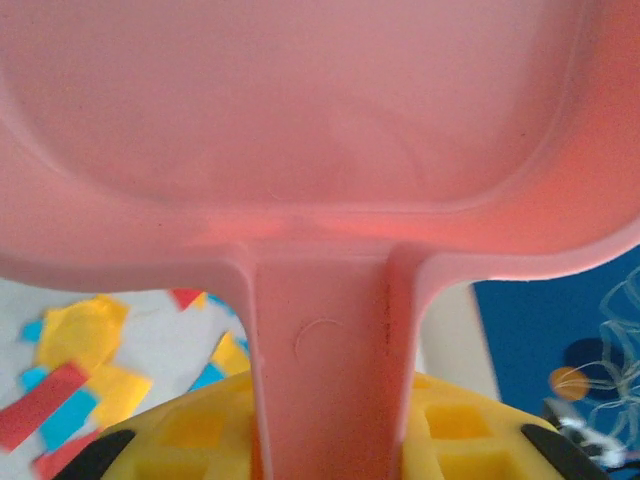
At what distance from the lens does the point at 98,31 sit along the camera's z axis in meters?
0.076

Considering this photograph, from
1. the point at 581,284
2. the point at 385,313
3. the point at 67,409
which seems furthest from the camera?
the point at 581,284

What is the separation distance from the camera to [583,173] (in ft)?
0.255

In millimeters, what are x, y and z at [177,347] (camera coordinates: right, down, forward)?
(-151, 114, 414)

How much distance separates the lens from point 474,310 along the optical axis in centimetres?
86.5

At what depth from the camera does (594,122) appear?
0.080m

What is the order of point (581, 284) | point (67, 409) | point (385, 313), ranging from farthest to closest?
point (581, 284) → point (67, 409) → point (385, 313)

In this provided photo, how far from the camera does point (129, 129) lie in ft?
0.261

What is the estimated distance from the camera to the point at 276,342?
0.061 m

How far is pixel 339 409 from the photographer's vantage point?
0.065 m

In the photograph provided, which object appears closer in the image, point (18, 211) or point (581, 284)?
point (18, 211)

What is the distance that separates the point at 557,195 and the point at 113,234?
8.5 centimetres

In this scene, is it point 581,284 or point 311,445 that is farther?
point 581,284

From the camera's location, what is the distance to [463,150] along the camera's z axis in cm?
8.7

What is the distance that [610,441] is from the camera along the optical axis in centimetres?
37.8

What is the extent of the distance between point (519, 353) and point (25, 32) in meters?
0.902

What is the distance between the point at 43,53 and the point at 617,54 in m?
0.113

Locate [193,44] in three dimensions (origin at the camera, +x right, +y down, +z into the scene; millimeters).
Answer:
(-25, -39, 78)

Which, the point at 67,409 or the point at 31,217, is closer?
the point at 31,217

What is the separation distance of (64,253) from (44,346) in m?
0.334

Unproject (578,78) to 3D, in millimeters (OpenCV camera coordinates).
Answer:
(55, -34, 83)

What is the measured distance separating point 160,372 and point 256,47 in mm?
385

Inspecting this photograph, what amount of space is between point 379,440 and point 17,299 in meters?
0.357
